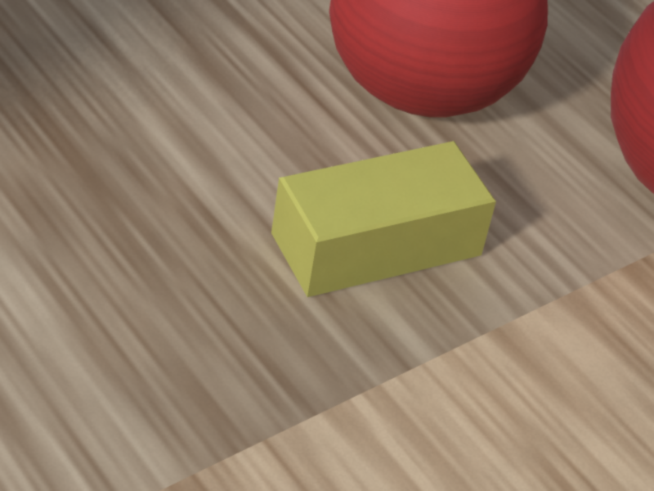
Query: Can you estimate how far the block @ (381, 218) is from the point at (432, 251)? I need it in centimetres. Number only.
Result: 2.4
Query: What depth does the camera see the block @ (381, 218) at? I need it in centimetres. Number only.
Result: 44.1
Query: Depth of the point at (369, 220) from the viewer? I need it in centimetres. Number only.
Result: 44.0
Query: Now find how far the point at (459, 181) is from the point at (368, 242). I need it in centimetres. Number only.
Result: 3.4
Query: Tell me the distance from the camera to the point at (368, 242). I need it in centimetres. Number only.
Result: 44.2
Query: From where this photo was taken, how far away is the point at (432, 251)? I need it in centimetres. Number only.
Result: 45.7
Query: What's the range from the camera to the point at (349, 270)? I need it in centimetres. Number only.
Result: 44.8
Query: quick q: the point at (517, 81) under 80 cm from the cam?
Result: Yes.
